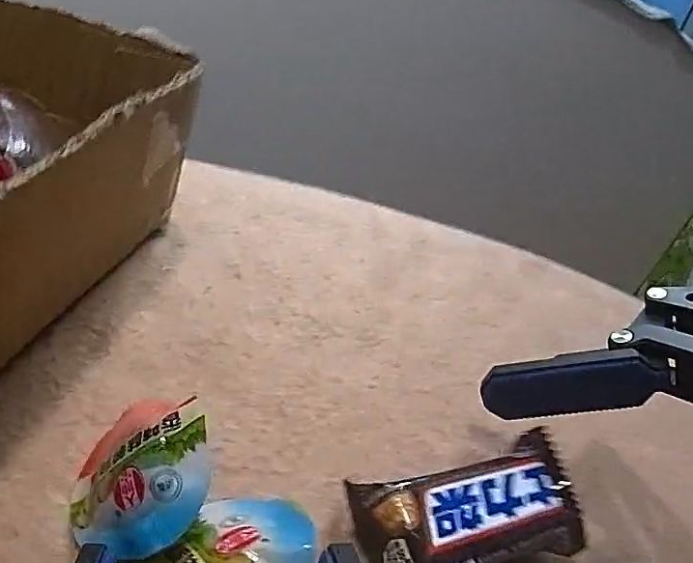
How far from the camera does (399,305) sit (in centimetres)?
23.1

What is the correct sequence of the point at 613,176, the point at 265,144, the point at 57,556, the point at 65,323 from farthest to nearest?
the point at 613,176 → the point at 265,144 → the point at 65,323 → the point at 57,556

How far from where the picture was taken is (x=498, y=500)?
5.82 inches

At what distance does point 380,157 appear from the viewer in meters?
0.726

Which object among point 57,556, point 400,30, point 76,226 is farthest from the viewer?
point 400,30

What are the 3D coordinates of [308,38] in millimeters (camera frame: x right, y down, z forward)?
(-29, -271, 623)

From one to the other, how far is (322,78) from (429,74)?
124 millimetres

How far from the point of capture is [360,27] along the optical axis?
0.623 metres

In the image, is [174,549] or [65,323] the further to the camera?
[65,323]

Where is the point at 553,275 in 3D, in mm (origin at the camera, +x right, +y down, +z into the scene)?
(113, -7, 312)

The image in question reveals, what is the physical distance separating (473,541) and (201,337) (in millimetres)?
100

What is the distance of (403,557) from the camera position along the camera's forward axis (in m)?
0.130

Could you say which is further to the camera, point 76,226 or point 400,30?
point 400,30

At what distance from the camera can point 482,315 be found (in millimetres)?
250

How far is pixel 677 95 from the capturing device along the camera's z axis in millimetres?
711

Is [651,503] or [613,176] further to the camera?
[613,176]

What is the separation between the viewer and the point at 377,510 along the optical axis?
0.450 ft

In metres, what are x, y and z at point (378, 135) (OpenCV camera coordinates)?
(0.043, -0.176, 0.708)

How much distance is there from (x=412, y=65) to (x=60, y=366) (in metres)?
0.600

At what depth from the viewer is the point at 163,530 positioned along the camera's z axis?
4.23 inches

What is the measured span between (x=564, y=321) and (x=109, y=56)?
228mm

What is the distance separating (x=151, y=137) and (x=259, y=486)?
10.1 cm

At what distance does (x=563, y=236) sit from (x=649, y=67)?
285mm
